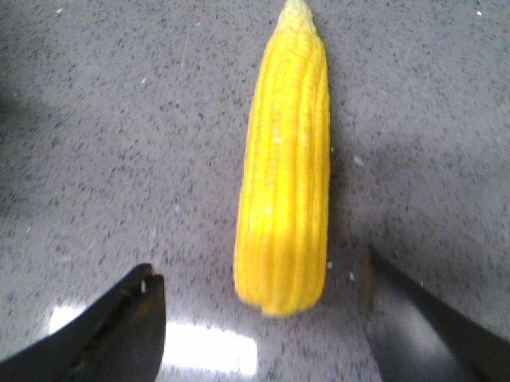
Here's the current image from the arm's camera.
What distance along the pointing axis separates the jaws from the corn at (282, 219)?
0.082 m.
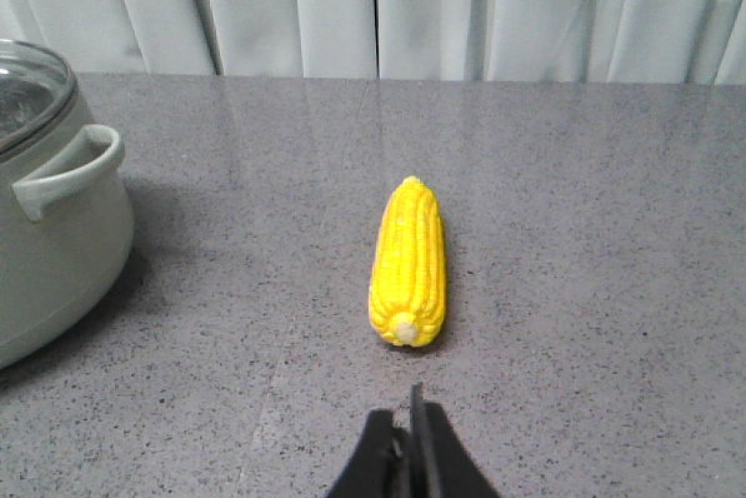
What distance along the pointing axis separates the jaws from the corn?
0.269 m.
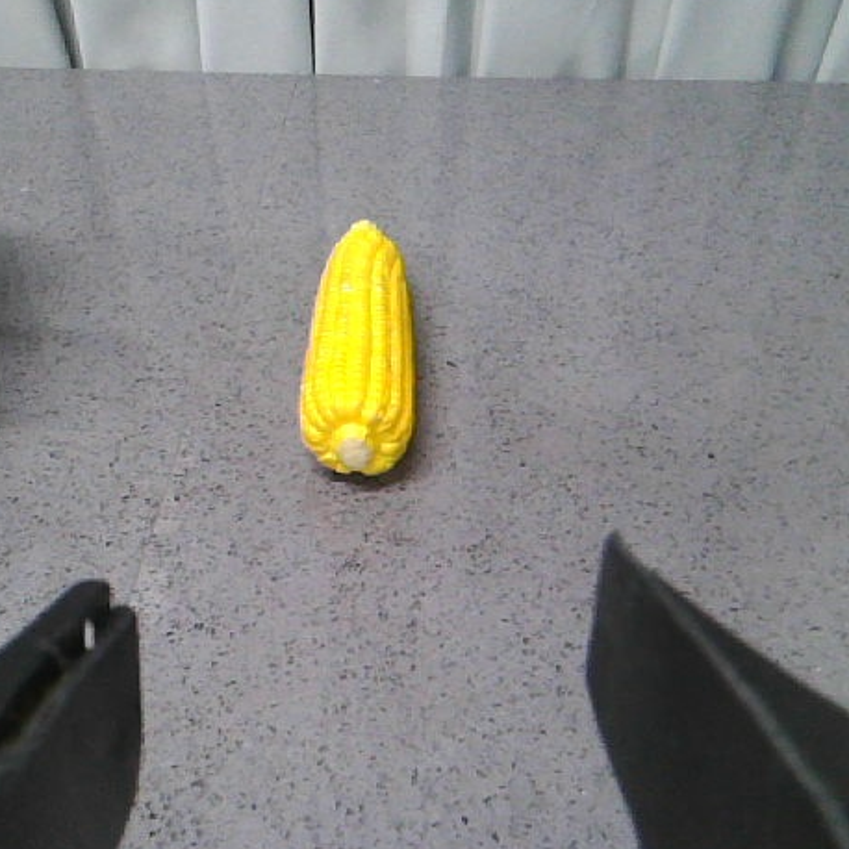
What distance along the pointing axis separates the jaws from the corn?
0.263 m.
